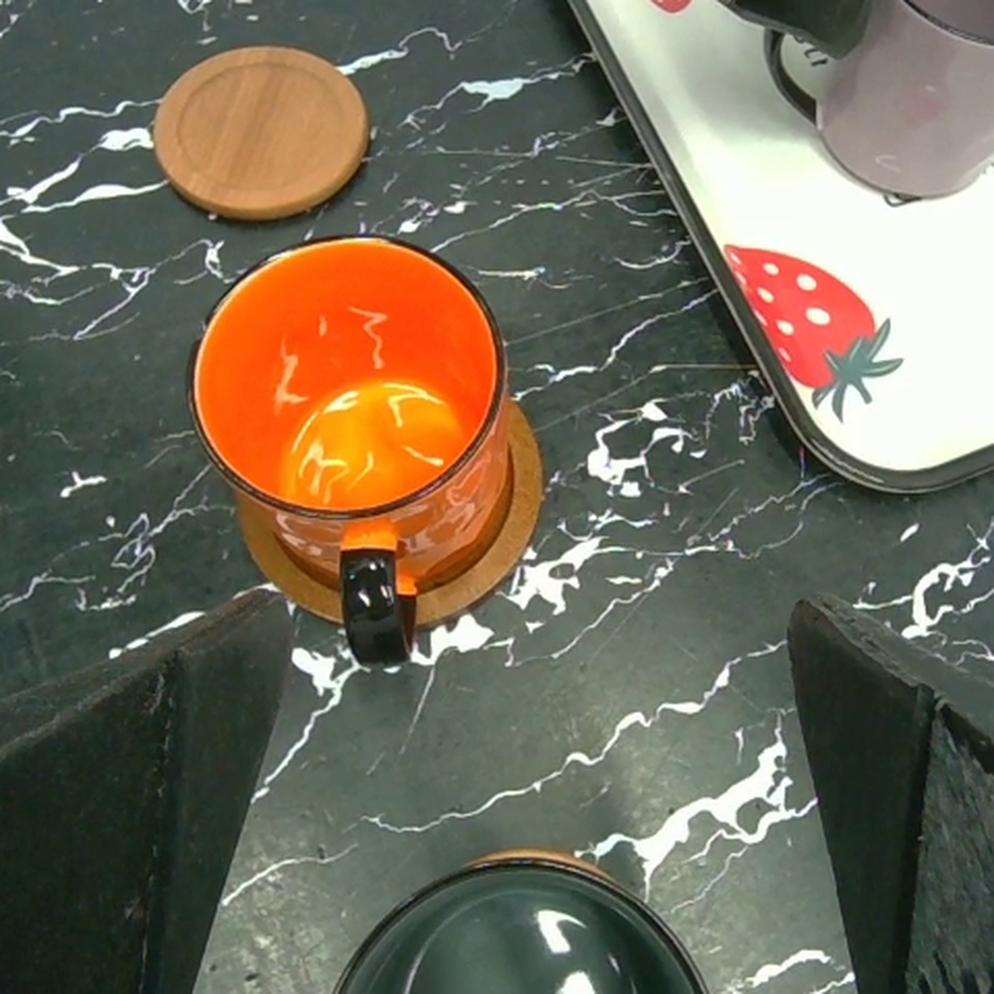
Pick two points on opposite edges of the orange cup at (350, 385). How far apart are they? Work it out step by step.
Physical size ≈ 10.9 cm
Edges: (260, 263), (473, 551)
Size in the image = √((473 - 260)² + (551 - 263)²) = 358 px
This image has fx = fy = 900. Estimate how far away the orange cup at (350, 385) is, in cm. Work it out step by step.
Distance = focal length × physical size / size in the image = 900 × 10.9 / 358 = 27.4 cm
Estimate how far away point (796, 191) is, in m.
0.391
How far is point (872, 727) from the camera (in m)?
0.108
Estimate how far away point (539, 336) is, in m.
0.362
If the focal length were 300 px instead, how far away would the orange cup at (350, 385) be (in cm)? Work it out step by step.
Distance = focal length × physical size / size in the image = 300 × 10.9 / 358 = 9.1 cm
